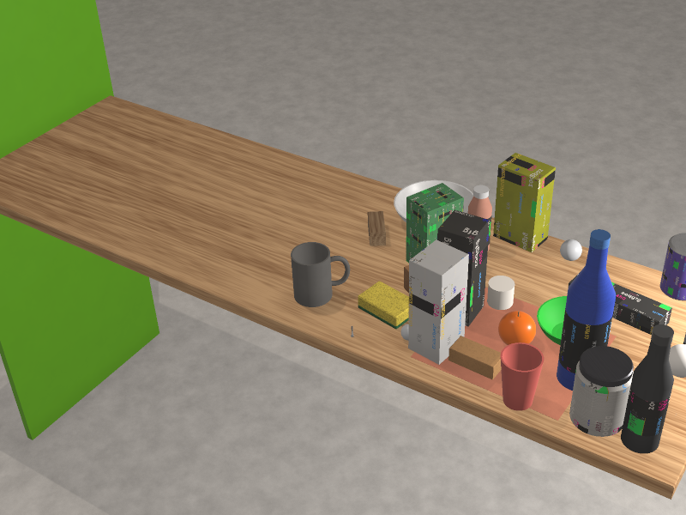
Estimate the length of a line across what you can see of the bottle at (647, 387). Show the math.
Real size ≈ 5.8 cm
Edge pixels: (631, 384), (671, 392)
Apparent size = sqrt((671 - 631)^2 + (392 - 384)^2) = 41 px
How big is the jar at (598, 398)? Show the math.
Real size ≈ 14.4 cm
Edge pixels: (592, 434), (609, 346)
Apparent size = sqrt((609 - 592)^2 + (434 - 346)^2) = 90 px
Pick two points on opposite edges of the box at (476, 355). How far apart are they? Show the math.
Real size ≈ 4.7 cm
Edge pixels: (470, 369), (481, 344)
Apparent size = sqrt((481 - 470)^2 + (369 - 344)^2) = 27 px
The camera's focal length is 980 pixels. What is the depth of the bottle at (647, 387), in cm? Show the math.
Depth = focal length * real size / apparent size = 980 * 5.8 / 41 = 138.6 cm
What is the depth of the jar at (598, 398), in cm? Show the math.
Depth = focal length * real size / apparent size = 980 * 14.4 / 90 = 156.8 cm
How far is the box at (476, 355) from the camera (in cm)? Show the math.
Depth = focal length * real size / apparent size = 980 * 4.7 / 27 = 170.6 cm
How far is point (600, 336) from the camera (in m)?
1.586
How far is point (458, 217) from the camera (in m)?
1.738
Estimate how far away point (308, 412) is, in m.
2.811
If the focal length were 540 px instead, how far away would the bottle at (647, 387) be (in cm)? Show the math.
Depth = focal length * real size / apparent size = 540 * 5.8 / 41 = 76.4 cm
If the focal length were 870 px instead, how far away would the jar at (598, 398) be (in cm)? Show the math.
Depth = focal length * real size / apparent size = 870 * 14.4 / 90 = 139.2 cm
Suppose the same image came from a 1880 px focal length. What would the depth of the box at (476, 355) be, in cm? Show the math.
Depth = focal length * real size / apparent size = 1880 * 4.7 / 27 = 327.3 cm
